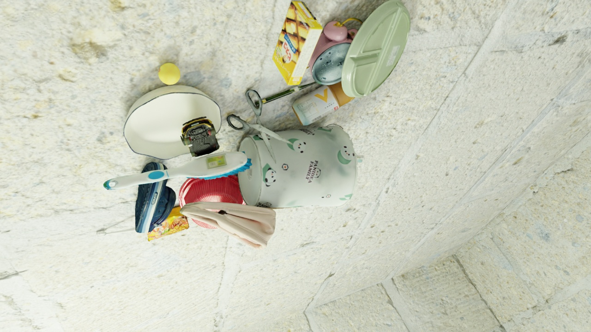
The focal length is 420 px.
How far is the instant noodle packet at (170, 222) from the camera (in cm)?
122.3
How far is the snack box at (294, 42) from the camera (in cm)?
84.1
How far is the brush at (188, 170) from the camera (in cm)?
95.4
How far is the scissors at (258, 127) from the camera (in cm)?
96.3
